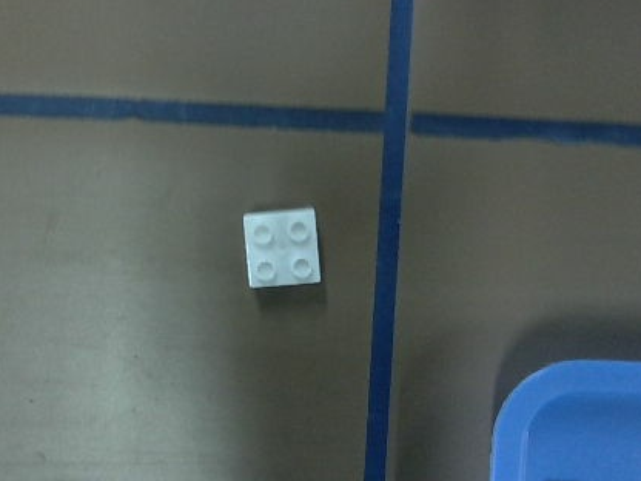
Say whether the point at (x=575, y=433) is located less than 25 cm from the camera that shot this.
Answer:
No.
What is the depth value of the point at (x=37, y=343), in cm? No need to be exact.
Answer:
Around 34 cm.
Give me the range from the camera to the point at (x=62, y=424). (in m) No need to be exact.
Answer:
Around 0.34 m.
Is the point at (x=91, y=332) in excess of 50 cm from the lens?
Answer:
No.
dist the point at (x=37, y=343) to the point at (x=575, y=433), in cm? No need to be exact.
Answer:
Around 26 cm.
